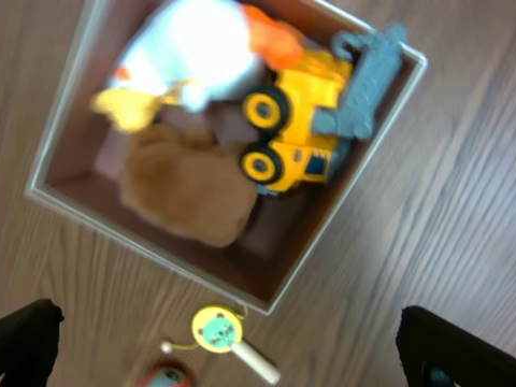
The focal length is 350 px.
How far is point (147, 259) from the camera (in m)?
0.35
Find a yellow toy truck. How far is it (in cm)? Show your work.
Position in the image: (295, 156)
Endpoints: (290, 188), (299, 60)
Size in the image = √((299 − 290)² + (188 − 60)²) = 128 px
Physical size ≈ 8.7 cm
Depth = focal length × physical size ÷ size in the image = 350 × 8.7 ÷ 128 = 23.8 cm
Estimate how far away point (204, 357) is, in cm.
36.9
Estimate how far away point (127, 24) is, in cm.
25.6
